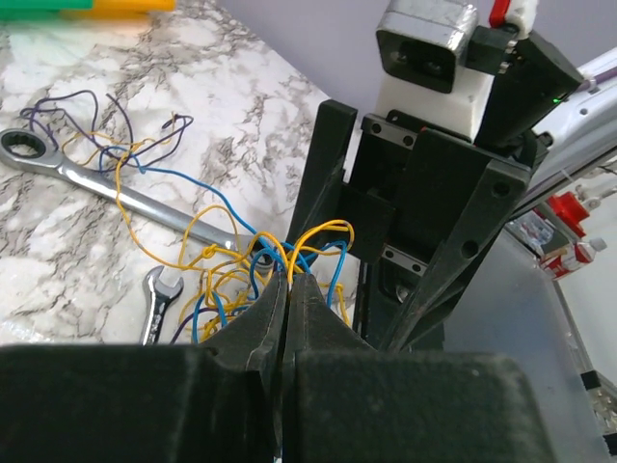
* **estimated 3D distance, the spot at pixel <26, 369> to the spot at pixel <488, 291>:** 70 centimetres
* **sensor-to-spot at pixel <488, 291> distance:** 65 centimetres
* **dist the spot at pixel <428, 347> to the spot at pixel <567, 82>:** 32 centimetres
* **nearest to cam (the spot at pixel <428, 347>|the spot at pixel <26, 369>):** the spot at pixel <26, 369>
* **the spot at pixel <241, 336> distance to camera:** 8 centimetres
* **the spot at pixel <567, 82> depth value:** 21 centimetres
* **est. distance the spot at pixel <412, 204> to the spot at pixel <374, 25>:** 52 centimetres
